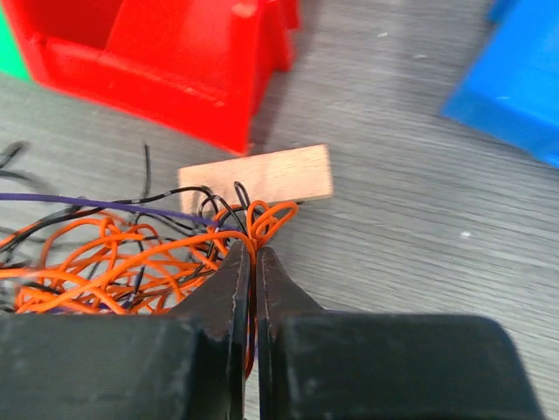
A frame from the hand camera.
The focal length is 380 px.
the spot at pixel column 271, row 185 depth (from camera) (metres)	0.182
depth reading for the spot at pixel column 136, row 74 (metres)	0.163
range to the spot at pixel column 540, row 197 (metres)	0.179
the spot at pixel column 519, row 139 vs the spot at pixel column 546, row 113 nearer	spot at pixel column 546, row 113
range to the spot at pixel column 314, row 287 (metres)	0.190
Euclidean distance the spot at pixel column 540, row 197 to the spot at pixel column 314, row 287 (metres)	0.113
